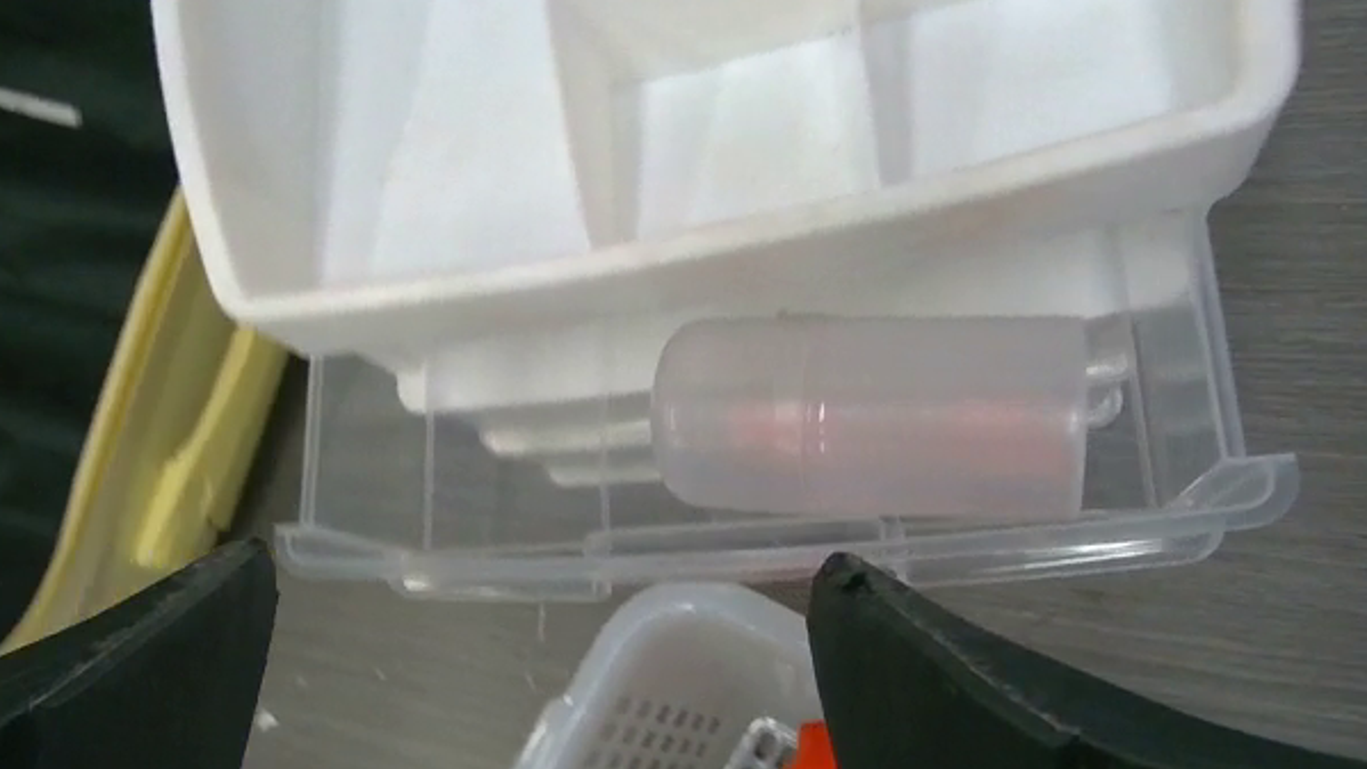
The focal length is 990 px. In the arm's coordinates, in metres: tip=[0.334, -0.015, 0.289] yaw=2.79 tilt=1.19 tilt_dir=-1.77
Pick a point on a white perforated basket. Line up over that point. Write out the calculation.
White perforated basket: at (699, 658)
Going straight down, the gripper lands at: (755, 665)
Error right in the image ≈ -0.019 m
Error up in the image ≈ 0.004 m
Image right, in the arm's axes = (cos(yaw), sin(yaw)) = (cos(2.79), sin(2.79)) = (-0.939, 0.344)
Image up, in the arm's axes = (-sin(yaw), cos(yaw)) = (-0.344, -0.939)
Move = error right · image right + error up · image up = -0.019 · (-0.939, 0.344) + 0.004 · (-0.344, -0.939) = (0.016, -0.010) m
Goal = tip + move = (0.334, -0.015) + (0.016, -0.010) = (0.350, -0.025) m
Length of the move = √(0.016² + (-0.010)²) = 0.019 m
Lined up to begin with (within 0.02 m)? 0.019 < 0.02, so yes
